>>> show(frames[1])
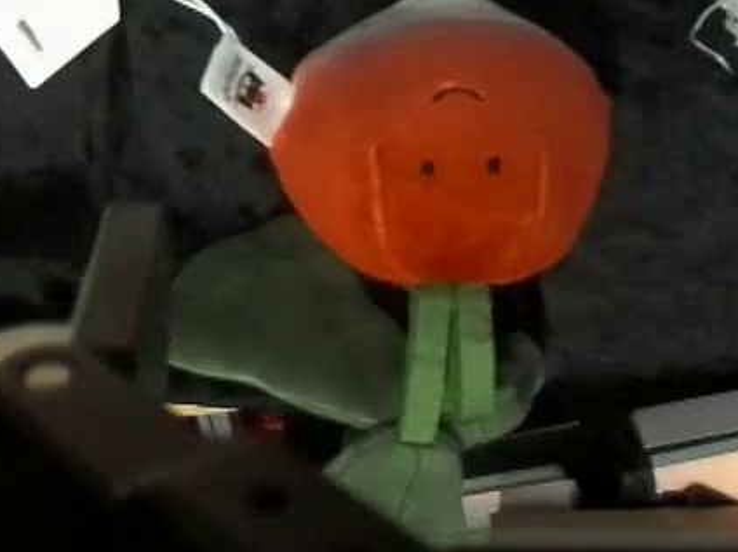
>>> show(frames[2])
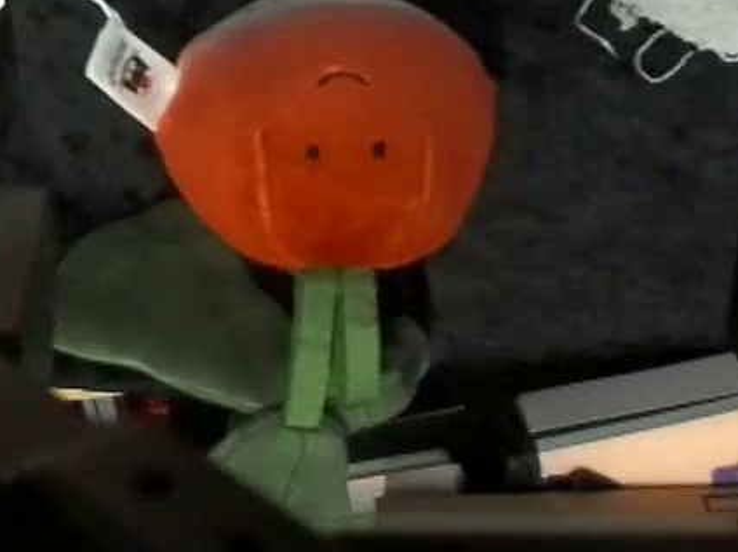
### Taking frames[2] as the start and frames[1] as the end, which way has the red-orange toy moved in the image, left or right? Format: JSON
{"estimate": "right"}

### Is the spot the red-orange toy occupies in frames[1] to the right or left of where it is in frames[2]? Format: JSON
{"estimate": "right"}

